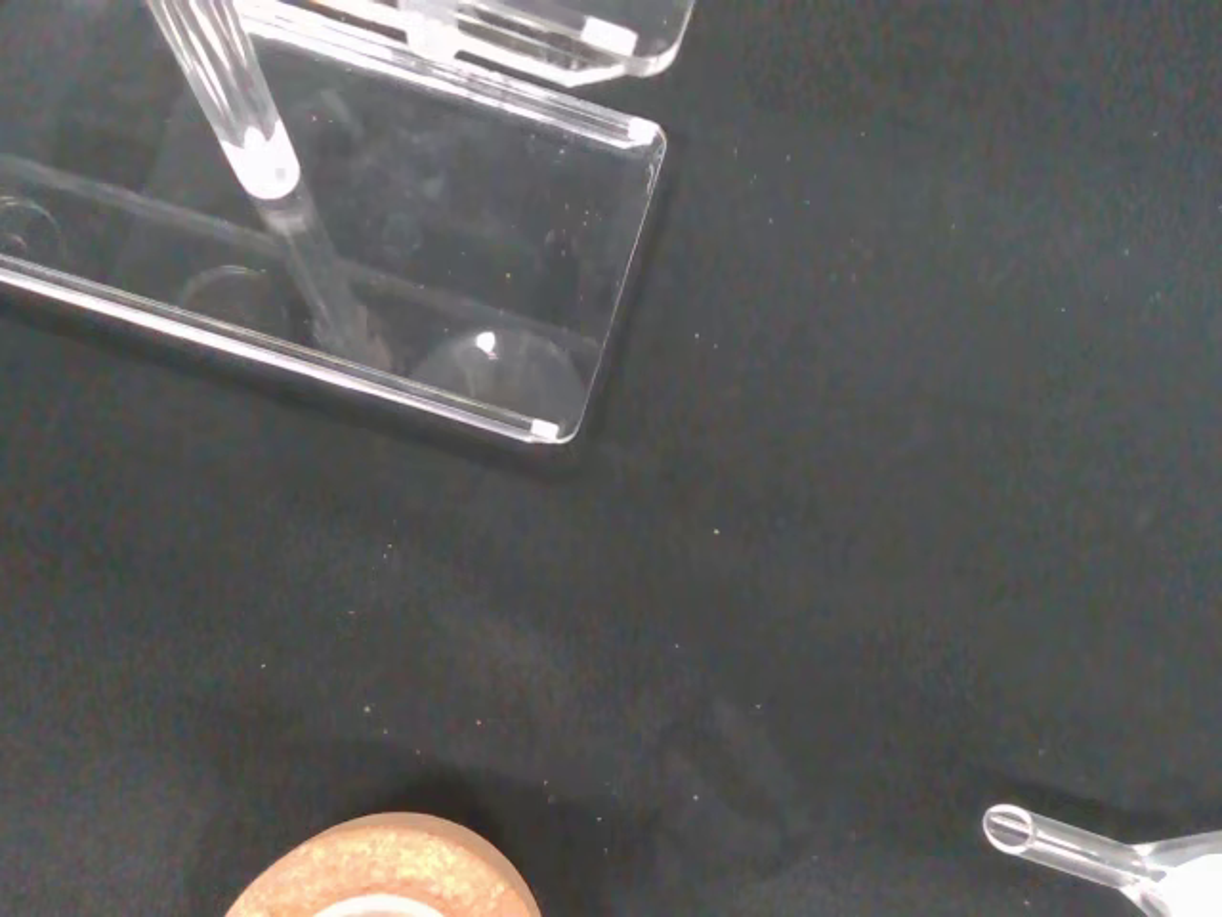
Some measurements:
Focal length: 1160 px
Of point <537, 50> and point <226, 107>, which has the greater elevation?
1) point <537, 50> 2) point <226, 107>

1

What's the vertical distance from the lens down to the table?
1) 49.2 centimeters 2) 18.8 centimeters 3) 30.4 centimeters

3

